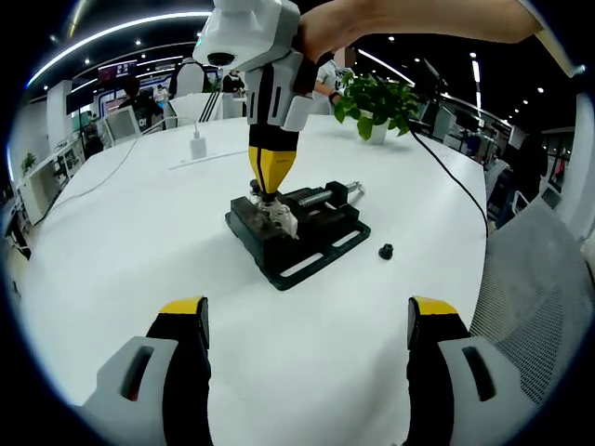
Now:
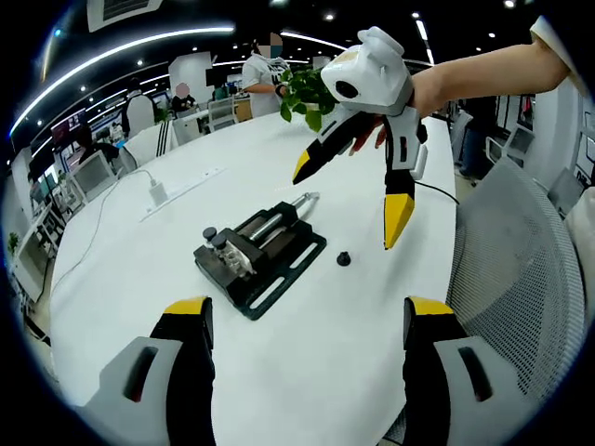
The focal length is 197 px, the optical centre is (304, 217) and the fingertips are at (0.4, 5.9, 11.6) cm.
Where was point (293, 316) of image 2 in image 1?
[327, 295]
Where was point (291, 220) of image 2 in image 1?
[339, 202]
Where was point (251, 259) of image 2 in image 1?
[299, 221]
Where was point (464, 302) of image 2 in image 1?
[487, 324]
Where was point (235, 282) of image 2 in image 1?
[275, 238]
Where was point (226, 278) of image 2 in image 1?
[265, 232]
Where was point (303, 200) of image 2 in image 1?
[353, 187]
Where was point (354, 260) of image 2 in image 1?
[395, 256]
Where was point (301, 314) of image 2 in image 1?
[336, 295]
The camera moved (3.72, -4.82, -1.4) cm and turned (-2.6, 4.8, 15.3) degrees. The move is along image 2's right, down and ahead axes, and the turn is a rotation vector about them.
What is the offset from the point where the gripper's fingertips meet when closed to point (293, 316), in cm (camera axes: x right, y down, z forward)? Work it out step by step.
In image 1: (327, 295)
Lens distortion: too large to triangulate
Depth by eye ≈ 19.8 cm
Right of the camera ≈ -1.2 cm
Down from the camera ≈ 10.9 cm
Offset = (right, down, depth) - fingertips = (-1.2, 10.9, 19.8) - (0.4, 5.9, 11.6) = (-1.6, 5.0, 8.2) cm
Would closing now pinch that exact spot? no
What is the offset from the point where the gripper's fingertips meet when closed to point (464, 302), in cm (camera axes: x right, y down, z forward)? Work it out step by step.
In image 1: (487, 324)
Lens distortion: too large to triangulate
Depth by eye ≈ 17.5 cm
Right of the camera ≈ 20.8 cm
Down from the camera ≈ 11.0 cm
Offset = (right, down, depth) - fingertips = (20.8, 11.0, 17.5) - (0.4, 5.9, 11.6) = (20.4, 5.1, 5.9) cm
Would closing now pinch that exact spot? no
